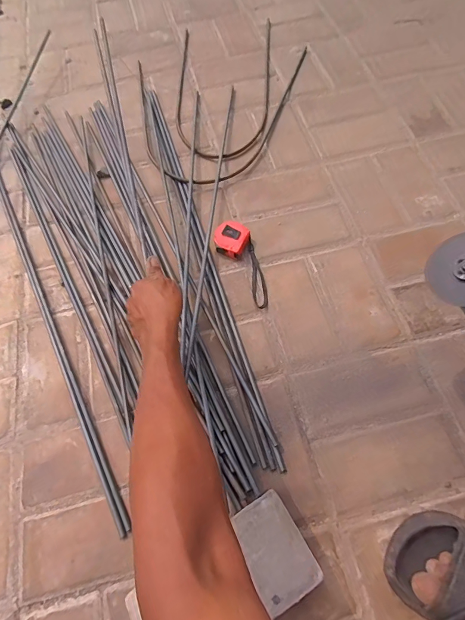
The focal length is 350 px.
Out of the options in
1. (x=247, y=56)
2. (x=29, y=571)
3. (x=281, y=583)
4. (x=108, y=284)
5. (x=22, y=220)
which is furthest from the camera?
(x=247, y=56)

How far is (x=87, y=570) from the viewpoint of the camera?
0.466 m

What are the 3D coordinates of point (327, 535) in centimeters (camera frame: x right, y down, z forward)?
(12.5, 29.6, 46.3)

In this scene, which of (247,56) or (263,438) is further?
(247,56)

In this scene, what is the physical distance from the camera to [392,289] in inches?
23.97

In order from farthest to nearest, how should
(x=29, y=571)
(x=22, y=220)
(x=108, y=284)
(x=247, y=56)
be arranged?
(x=247, y=56) > (x=22, y=220) > (x=108, y=284) > (x=29, y=571)

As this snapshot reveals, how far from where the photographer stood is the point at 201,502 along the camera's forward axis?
0.256 m

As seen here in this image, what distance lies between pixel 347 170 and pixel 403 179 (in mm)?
112

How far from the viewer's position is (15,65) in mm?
975

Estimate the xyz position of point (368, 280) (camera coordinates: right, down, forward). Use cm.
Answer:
(24.0, -5.2, 62.3)

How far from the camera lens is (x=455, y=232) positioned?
655mm

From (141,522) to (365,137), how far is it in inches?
32.47

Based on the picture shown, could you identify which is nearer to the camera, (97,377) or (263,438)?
(263,438)

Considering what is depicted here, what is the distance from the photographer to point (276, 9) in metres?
1.024

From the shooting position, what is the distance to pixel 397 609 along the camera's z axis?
0.429 metres

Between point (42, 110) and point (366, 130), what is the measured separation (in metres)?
0.781

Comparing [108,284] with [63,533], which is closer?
[63,533]

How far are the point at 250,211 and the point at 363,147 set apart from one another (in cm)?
29.5

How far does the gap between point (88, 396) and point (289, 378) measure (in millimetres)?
322

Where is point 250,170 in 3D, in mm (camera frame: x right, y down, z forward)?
(39, -297, 751)

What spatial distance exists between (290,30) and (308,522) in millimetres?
1172

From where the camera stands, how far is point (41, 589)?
457 mm

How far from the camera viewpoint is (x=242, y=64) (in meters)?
0.908
